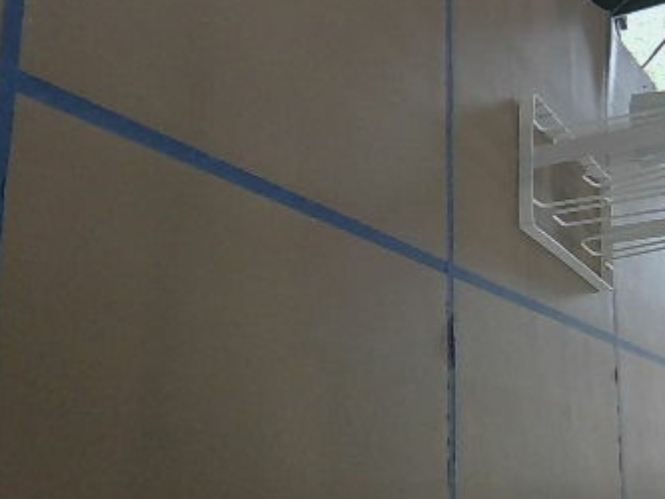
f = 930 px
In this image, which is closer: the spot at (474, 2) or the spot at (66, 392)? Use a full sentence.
In this photo, of the spot at (474, 2) and the spot at (66, 392), the one closer to the camera is the spot at (66, 392).

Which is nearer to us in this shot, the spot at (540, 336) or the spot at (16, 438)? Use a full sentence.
Comparing the spot at (540, 336) and the spot at (16, 438), the smaller distance from the camera belongs to the spot at (16, 438).

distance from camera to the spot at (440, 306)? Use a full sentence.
The distance between the lens and the spot at (440, 306) is 68 centimeters.

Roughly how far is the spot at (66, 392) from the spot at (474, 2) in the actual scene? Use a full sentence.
A string stretched from the spot at (66, 392) to the spot at (474, 2) would measure 55 centimeters.

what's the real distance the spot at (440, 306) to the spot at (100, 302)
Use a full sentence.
Going straight from the spot at (440, 306) to the spot at (100, 302) covers 32 centimeters.

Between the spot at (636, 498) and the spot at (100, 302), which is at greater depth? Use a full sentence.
Measured from the camera, the farther of the spot at (636, 498) and the spot at (100, 302) is the spot at (636, 498).

